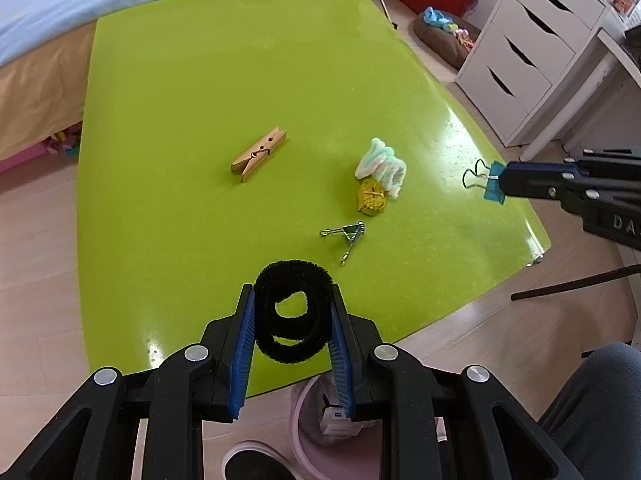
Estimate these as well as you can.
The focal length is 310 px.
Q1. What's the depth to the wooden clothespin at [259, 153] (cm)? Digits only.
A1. 24.6

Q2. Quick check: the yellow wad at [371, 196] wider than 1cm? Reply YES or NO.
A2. YES

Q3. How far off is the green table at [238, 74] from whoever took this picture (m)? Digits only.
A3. 0.308

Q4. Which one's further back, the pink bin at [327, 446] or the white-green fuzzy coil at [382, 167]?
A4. pink bin

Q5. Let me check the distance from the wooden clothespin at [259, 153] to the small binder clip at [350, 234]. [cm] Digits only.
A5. 9.8

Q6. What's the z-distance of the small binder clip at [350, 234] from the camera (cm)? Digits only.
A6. 23.4

